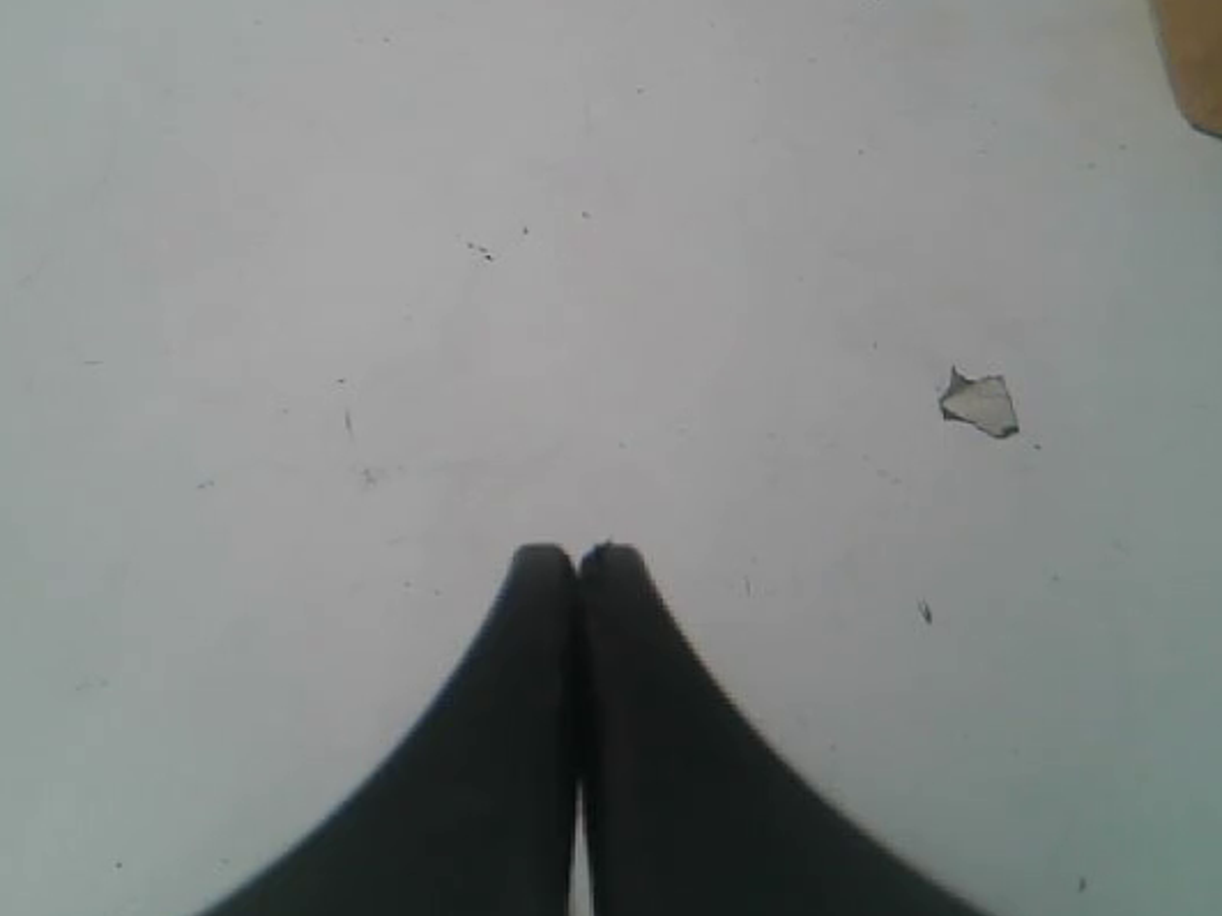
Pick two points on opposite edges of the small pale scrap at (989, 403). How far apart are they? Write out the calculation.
Actual size ≈ 1.8 cm
Opposite edges: (949, 387), (1015, 414)
Apparent size = √((1015 − 949)² + (414 − 387)²) = 71 px
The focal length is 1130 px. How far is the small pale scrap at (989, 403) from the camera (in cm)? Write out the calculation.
Distance from the camera = focal length × actual size / apparent size = 1130 × 1.8 / 71 = 28.6 cm
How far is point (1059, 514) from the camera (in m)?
0.277
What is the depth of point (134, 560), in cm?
23.3
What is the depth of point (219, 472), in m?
0.250
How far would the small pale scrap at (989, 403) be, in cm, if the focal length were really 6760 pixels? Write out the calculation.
Distance from the camera = focal length × actual size / apparent size = 6760 × 1.8 / 71 = 171.4 cm
